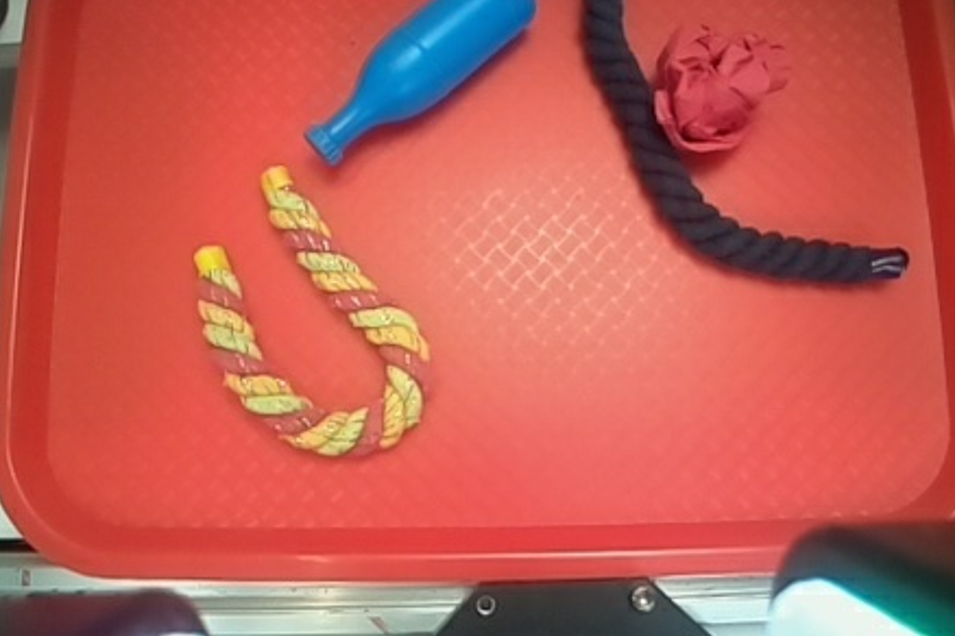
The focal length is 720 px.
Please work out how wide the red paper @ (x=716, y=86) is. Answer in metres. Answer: Close to 0.048 metres.
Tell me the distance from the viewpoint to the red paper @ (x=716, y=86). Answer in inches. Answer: Close to 10.6 inches.
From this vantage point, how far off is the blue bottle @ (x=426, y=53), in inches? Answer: Maybe 11.3 inches.
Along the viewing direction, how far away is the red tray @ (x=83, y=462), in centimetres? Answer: It's roughly 28.7 centimetres from the lens.
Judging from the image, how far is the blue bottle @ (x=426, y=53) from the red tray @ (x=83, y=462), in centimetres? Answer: Best guess: 21.7 centimetres.
